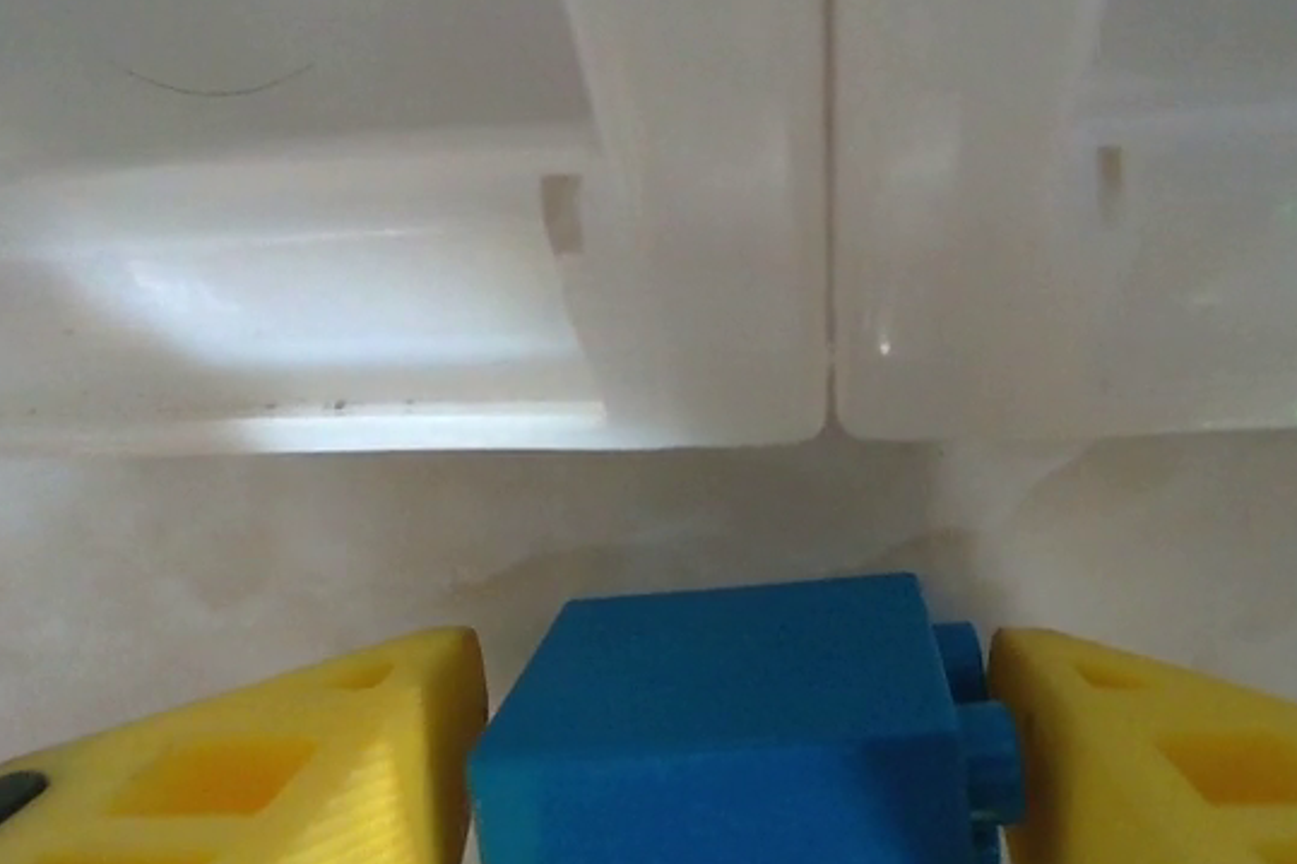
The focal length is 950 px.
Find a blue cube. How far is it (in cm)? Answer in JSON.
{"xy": [766, 730], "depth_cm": 7.3}
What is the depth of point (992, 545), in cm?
10.0
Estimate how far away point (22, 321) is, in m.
0.06
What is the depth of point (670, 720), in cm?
7.6
